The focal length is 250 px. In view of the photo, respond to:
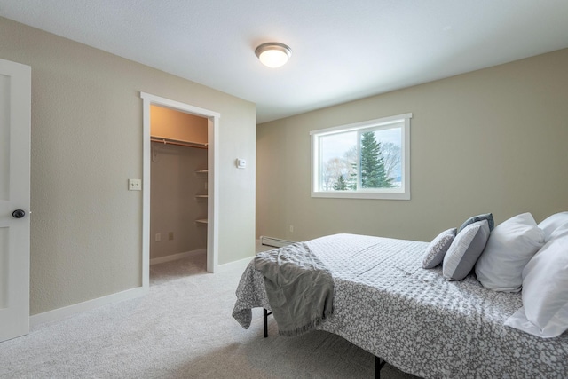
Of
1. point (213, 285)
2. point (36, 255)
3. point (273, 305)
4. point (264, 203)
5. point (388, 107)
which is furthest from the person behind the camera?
point (264, 203)

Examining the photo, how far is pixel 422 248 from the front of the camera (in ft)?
7.43

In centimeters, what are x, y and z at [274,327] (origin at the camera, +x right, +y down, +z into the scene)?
(-8, 111, 206)

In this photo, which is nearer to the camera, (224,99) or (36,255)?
(36,255)

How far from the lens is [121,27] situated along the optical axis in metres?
2.11

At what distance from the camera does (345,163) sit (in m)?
4.10

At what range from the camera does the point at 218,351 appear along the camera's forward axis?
1734 millimetres

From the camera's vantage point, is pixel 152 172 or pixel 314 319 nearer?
pixel 314 319

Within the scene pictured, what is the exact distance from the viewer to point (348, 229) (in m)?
3.89

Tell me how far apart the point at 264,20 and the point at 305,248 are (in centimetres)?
185

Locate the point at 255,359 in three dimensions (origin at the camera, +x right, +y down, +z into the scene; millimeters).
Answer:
(-187, 1105, 1651)

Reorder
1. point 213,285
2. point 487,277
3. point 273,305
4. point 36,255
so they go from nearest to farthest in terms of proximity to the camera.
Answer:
point 487,277 < point 273,305 < point 36,255 < point 213,285

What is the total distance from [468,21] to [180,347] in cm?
327

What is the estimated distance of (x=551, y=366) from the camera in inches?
35.9

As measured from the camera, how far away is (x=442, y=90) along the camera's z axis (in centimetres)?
306

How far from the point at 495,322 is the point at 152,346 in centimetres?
202

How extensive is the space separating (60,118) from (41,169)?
472mm

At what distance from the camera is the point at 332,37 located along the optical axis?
223cm

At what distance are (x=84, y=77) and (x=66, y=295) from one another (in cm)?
197

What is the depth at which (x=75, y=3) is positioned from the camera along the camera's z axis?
72.6 inches

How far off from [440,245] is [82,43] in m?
3.41

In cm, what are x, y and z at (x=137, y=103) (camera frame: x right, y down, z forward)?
(-155, -91, 268)

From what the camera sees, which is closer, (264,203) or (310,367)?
(310,367)
